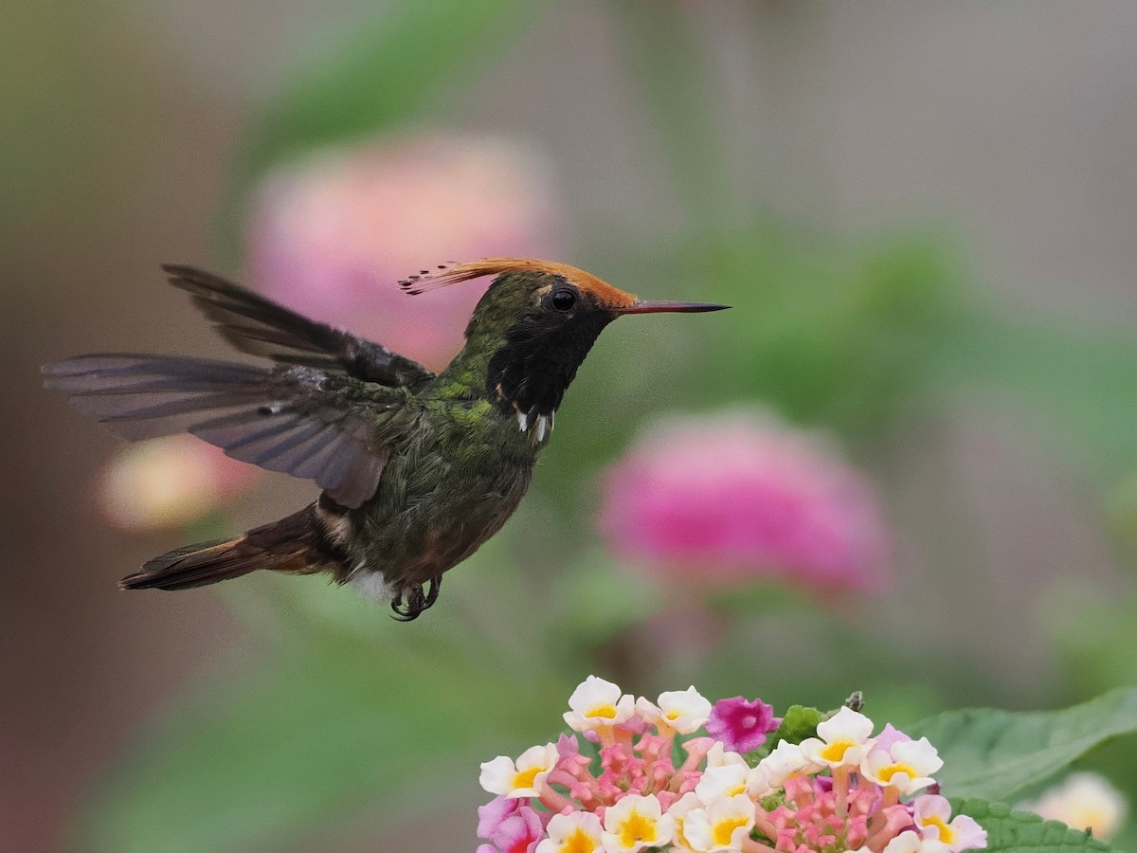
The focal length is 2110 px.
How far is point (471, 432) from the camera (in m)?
0.22
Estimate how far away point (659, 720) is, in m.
0.21
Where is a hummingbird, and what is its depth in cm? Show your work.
Position in the image: (362, 423)
Edge pixels: (78, 406), (714, 309)
Apparent span = sqrt((714 - 78)^2 + (406 - 309)^2) = 643 px
Physical span ≈ 6.8 cm
Depth = focal length * physical span / apparent span = 2110 * 6.8 / 643 = 22.3 cm
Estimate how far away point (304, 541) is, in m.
0.23
